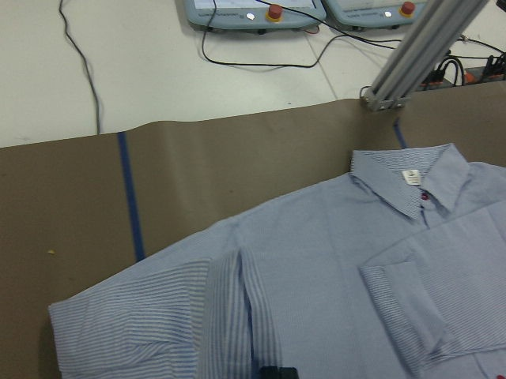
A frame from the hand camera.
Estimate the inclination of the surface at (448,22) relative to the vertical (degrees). 2°.
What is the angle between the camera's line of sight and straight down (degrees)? 30°.
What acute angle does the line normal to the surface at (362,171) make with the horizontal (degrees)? 86°.
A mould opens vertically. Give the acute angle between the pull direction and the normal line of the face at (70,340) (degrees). 19°.
